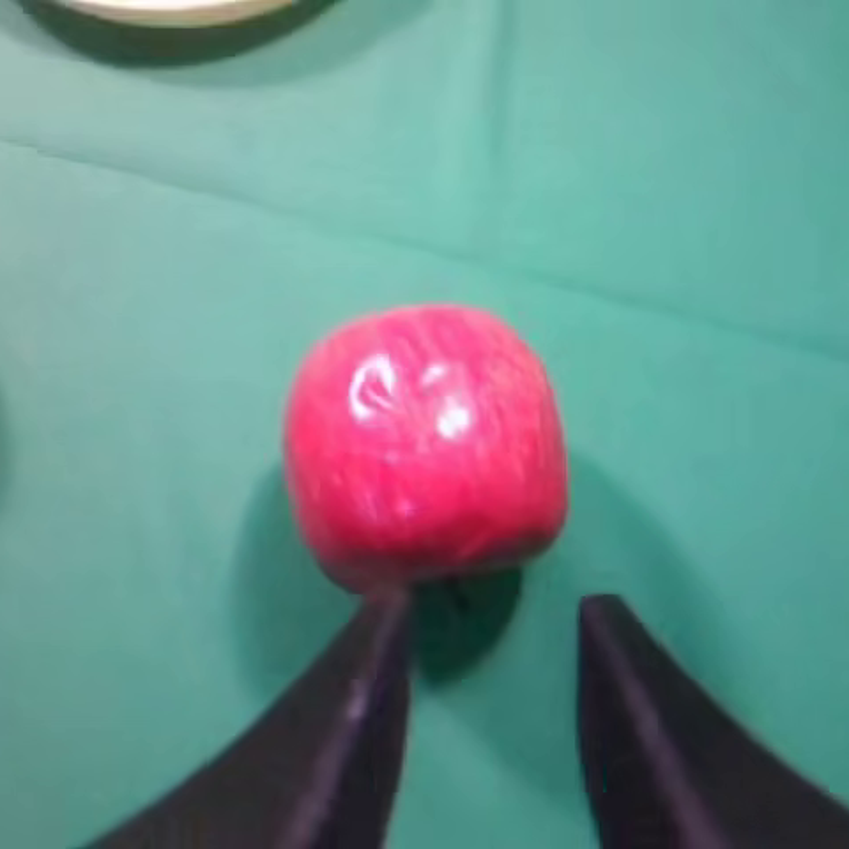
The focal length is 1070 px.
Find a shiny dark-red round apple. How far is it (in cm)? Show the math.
Position in the image: (428, 464)
Opposite edges: (286, 465), (560, 420)
Apparent size = √((560 - 286)² + (465 - 420)²) = 278 px
True size ≈ 6.2 cm
Distance = focal length × true size / apparent size = 1070 × 6.2 / 278 = 23.9 cm
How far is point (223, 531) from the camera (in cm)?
29.2
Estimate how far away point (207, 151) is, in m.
0.33
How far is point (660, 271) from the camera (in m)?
0.33
